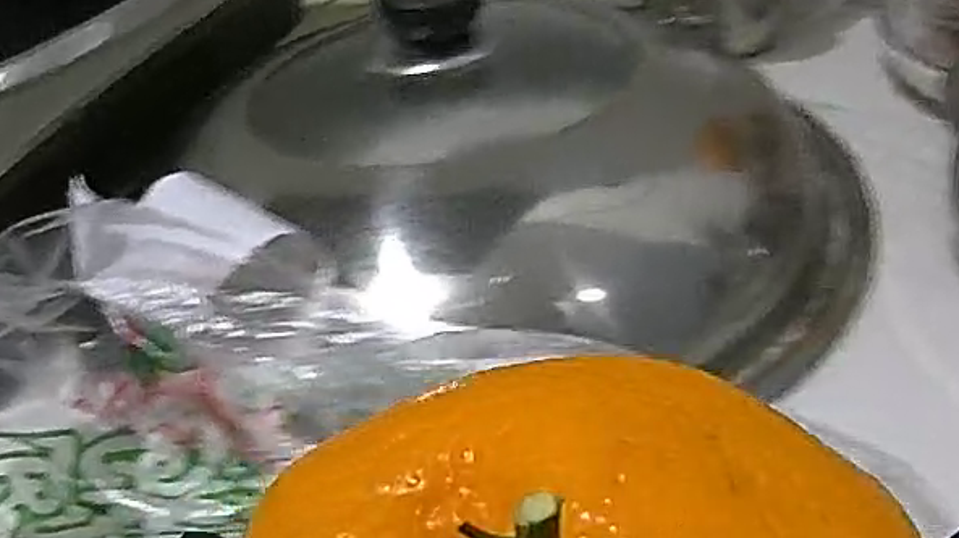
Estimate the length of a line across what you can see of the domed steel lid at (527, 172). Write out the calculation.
Real size: about 25.5 cm
Opposite edges: (234, 89), (867, 269)
Apparent size = sqrt((867 - 234)^2 + (269 - 89)^2) = 658 px
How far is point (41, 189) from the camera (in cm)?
35.5
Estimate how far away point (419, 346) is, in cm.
24.5
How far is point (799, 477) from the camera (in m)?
0.10
